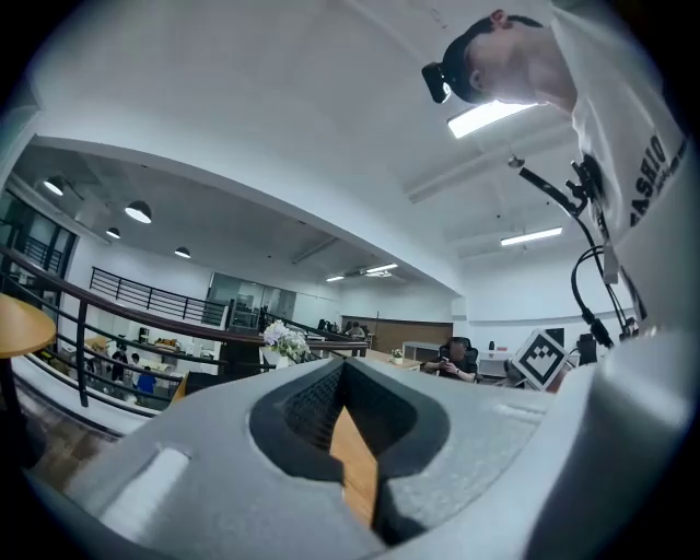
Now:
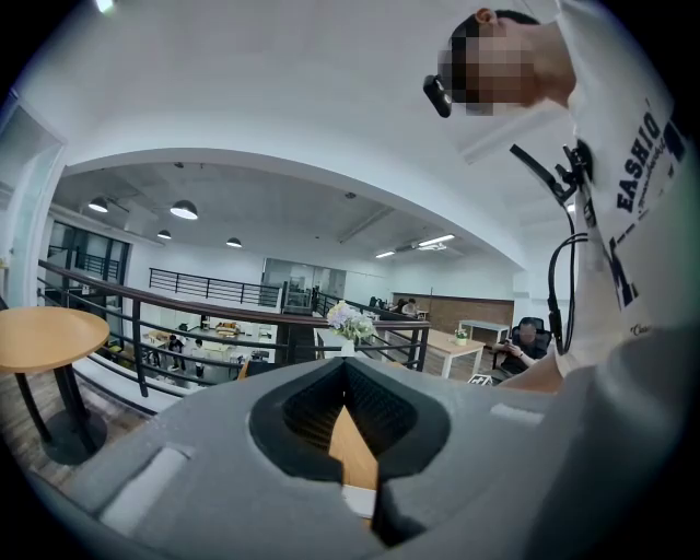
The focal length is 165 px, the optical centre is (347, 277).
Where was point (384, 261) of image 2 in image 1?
[334, 285]
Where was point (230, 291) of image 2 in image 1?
[172, 304]
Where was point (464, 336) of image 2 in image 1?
[400, 355]
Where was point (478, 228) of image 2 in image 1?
[416, 259]
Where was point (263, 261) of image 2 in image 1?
[210, 276]
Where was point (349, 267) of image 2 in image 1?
[300, 289]
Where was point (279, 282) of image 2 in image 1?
[225, 299]
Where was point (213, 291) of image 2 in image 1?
[155, 302]
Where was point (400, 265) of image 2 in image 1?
[349, 289]
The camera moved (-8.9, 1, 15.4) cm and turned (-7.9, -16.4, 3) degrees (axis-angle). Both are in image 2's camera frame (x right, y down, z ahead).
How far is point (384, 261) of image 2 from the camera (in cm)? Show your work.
Match in image 1: (334, 285)
Lens distortion: small
Corrected for the turn = (334, 285) rotated by (7.9, 16.4, -3) degrees = (382, 261)
Shift in x = 382 − 384 = -2 px, too small to triangulate
Estimated depth ≈ 677.2 cm
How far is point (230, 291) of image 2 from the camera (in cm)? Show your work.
Match in image 1: (172, 304)
Lens distortion: too large to triangulate
Estimated depth ≈ 564.2 cm
